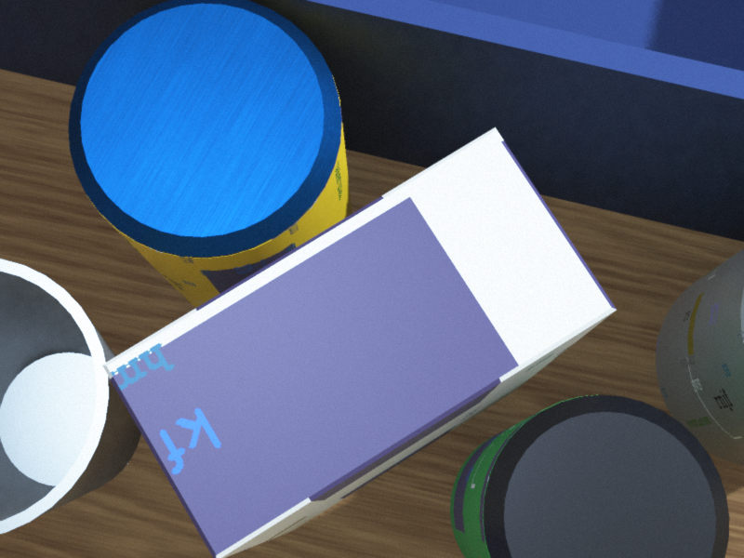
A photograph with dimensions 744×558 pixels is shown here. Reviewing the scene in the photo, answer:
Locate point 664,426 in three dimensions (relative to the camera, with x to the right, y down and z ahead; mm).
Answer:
(63, 32, 251)

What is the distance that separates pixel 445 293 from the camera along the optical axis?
210 millimetres

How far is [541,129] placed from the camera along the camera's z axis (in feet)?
1.09

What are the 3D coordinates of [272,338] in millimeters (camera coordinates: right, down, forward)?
(-18, 11, 209)

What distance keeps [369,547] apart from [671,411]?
0.351ft

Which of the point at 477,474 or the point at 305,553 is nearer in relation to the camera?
the point at 477,474

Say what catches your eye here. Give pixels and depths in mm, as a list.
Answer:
- box (359, 347): 209 mm

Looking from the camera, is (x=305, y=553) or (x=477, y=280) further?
(x=305, y=553)

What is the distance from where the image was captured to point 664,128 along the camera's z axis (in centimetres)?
31.0

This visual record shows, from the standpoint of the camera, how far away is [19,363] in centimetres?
37.8

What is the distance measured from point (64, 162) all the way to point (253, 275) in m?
0.21

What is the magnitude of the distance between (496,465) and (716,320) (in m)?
0.09

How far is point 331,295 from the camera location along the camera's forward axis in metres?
0.21

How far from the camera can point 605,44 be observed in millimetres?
281

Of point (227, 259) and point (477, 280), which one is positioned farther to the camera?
point (227, 259)

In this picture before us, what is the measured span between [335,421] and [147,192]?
0.306 ft

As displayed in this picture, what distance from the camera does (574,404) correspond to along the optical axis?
0.833ft

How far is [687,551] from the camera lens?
245 mm
